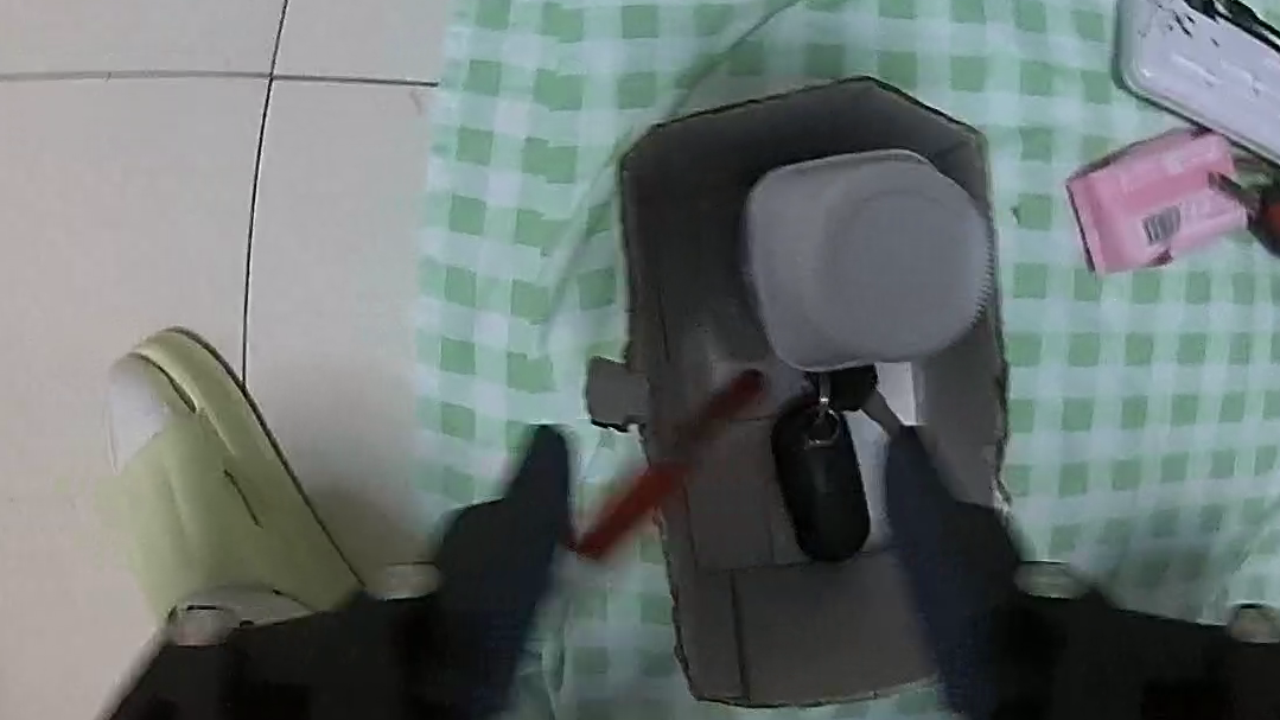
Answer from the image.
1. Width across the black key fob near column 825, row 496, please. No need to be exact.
3 cm
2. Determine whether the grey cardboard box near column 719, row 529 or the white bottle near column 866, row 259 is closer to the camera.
the white bottle
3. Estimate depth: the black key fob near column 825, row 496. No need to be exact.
27 cm
